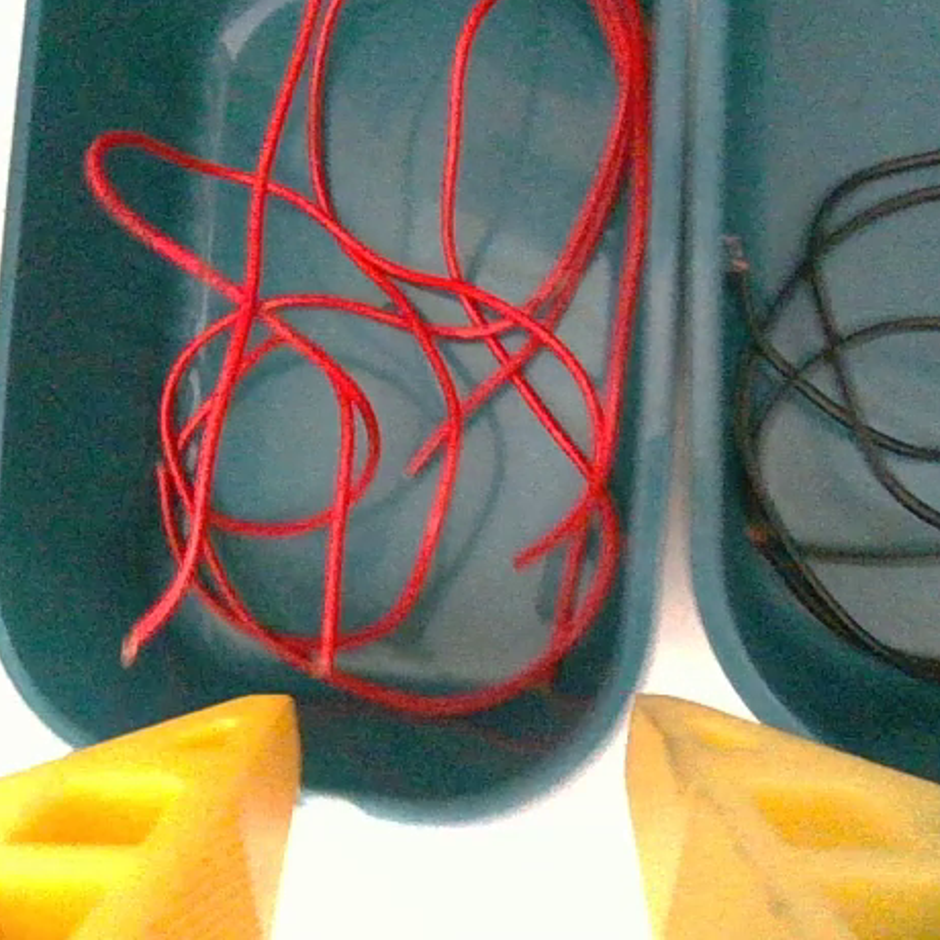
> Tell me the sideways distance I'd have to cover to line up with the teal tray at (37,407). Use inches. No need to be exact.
4 to the left
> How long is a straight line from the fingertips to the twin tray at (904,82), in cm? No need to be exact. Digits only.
20
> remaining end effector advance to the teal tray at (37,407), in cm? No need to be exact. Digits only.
12
